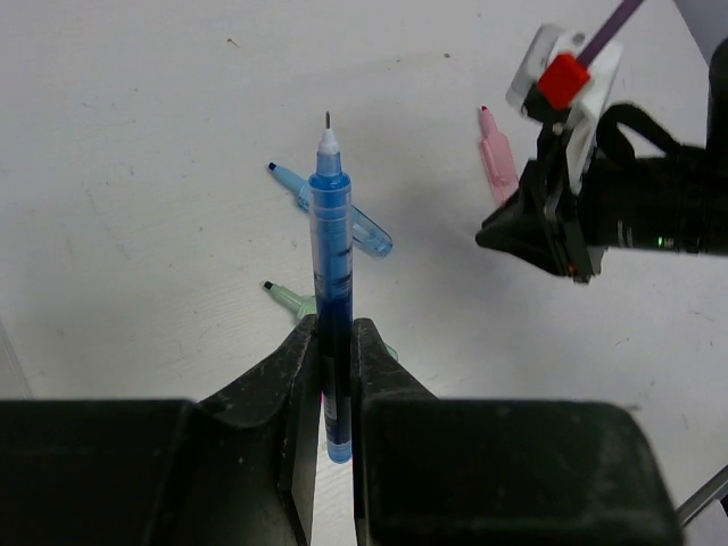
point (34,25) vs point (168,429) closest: Point (168,429)
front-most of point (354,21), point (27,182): Point (27,182)
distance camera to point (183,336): 308 mm
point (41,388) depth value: 276 mm
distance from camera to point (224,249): 329 mm
